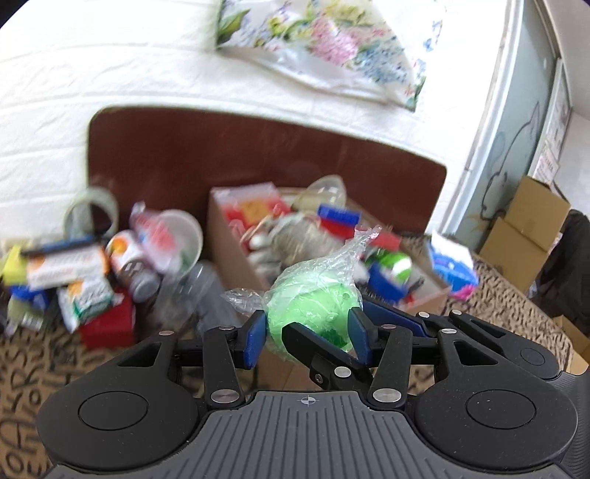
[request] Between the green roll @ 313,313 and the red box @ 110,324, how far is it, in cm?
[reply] The 3D distance between the red box @ 110,324 and the green roll @ 313,313 comes to 26.3 centimeters.
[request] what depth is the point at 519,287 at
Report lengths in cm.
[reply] From the lens, the point at 519,287 is about 113.3 centimeters away.
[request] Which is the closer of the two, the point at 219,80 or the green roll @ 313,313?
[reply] Measured from the camera, the closer of the point at 219,80 and the green roll @ 313,313 is the green roll @ 313,313.
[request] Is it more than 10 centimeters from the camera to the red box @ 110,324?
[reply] yes
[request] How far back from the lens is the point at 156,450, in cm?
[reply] The range from the camera to the point at 156,450 is 3.8 centimeters.
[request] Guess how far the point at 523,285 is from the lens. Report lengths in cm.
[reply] The point at 523,285 has a depth from the camera of 111.6 centimeters.
